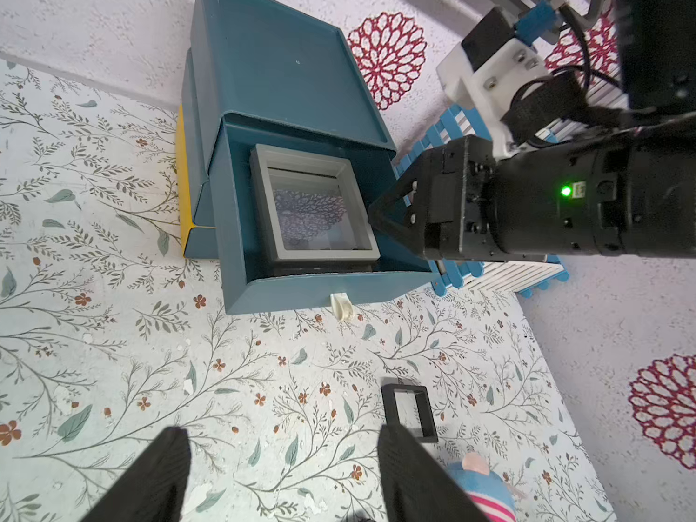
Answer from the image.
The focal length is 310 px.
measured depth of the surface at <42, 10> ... 0.358 meters
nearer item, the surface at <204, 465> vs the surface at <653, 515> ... the surface at <204, 465>
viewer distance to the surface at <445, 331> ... 0.594 meters
